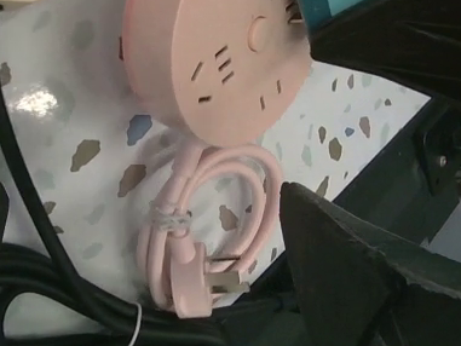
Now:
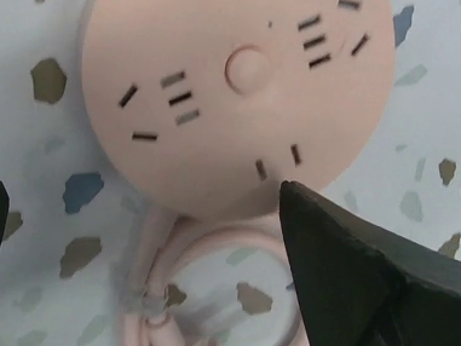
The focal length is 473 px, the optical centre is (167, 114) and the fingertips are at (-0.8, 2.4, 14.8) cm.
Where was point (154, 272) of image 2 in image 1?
[183, 196]
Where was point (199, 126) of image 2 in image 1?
[233, 82]
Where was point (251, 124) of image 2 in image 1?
[260, 75]
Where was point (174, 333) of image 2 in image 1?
[190, 242]
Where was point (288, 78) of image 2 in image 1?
[279, 34]
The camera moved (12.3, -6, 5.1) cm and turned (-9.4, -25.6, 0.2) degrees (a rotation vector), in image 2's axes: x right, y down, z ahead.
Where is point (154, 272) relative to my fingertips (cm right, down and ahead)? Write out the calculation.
Same point in image 1: (183, 196)
Lens distortion: small
Without the rotation = (183, 196) rotated by (9.4, 25.6, -0.2) degrees = (412, 121)
Parallax in x = 412 − 154 = 258 px
Pixels from centre = 412 − 167 = 245 px
Depth = (focal length × move right − pixels from centre × move ahead) ÷ parallax = (473 × 12.3 − 245 × 5.1) ÷ 258 = (5817.9 − 1249.5) ÷ 258 = 4568.4 ÷ 258 = 17.7 cm
Right of the camera = (x − centre x) × depth ÷ focal length = (154 − 167) × 17.7 ÷ 473 = -0.5 cm
Down from the camera = (y − centre y) × depth ÷ focal length = (272 − 114) × 17.7 ÷ 473 = 5.9 cm
Offset = (right, down, depth) − fingertips = (-0.5, 5.9, 17.7) − (-0.8, 2.4, 14.8) = (0.3, 3.5, 2.9) cm
Between the fingers? no
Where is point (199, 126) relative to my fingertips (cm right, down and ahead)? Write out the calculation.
Same point in image 1: (233, 82)
Lens distortion: small
Without the rotation = (233, 82) rotated by (9.4, 25.6, -0.2) degrees = (487, -14)
Parallax in x = 487 − 199 = 288 px
Pixels from centre = 487 − 167 = 320 px
Depth = (focal length × move right − pixels from centre × move ahead) ÷ parallax = (473 × 12.3 − 320 × 5.1) ÷ 288 = (5817.9 − 1632) ÷ 288 = 4185.9 ÷ 288 = 14.5 cm
Right of the camera = (x − centre x) × depth ÷ focal length = (199 − 167) × 14.5 ÷ 473 = 1.0 cm
Down from the camera = (y − centre y) × depth ÷ focal length = (126 − 114) × 14.5 ÷ 473 = 0.4 cm
Offset = (right, down, depth) − fingertips = (1.0, 0.4, 14.5) − (-0.8, 2.4, 14.8) = (1.8, -2.0, -0.3) cm
Between the fingers? maybe
